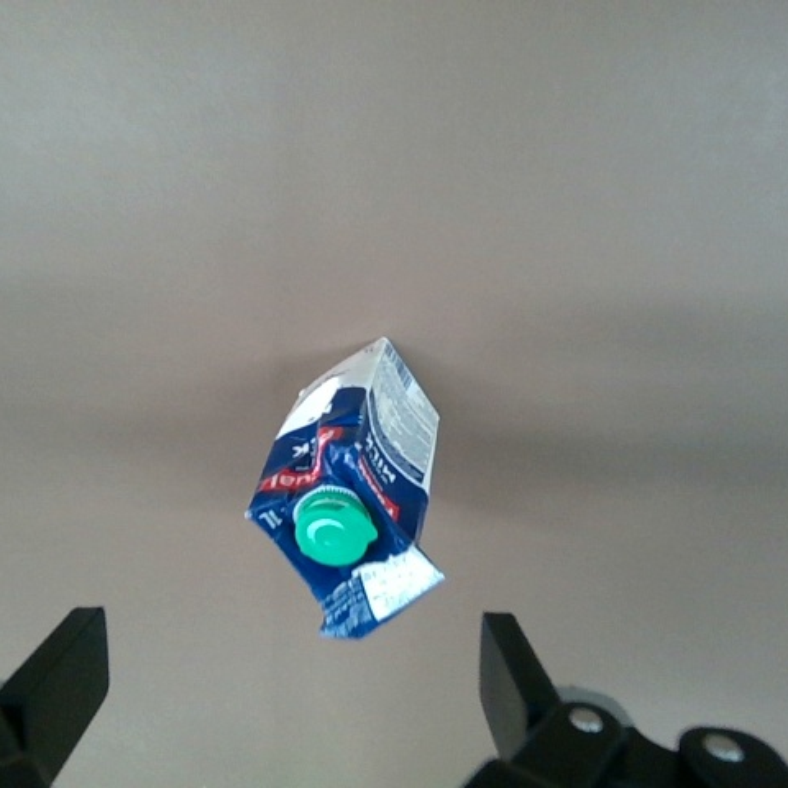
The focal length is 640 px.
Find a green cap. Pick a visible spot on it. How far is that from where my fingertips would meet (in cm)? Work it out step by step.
Where the fingertips would meet: at (300, 627), depth ≈ 16.4 cm
Green cap: at (335, 529), depth ≈ 27.0 cm
Ahead = object depth − fingertip depth = 27.0 − 16.4 = 10.6 cm
Right of the fingertips ≈ 0.8 cm
Down from the fingertips ≈ -0.3 cm
Distance = √(ahead² + right² + down²) = √(10.6² + 0.8² + (-0.3)²) = 10.6 cm
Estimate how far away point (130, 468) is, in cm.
47.7
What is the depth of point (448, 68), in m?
0.371
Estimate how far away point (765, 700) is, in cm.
48.4
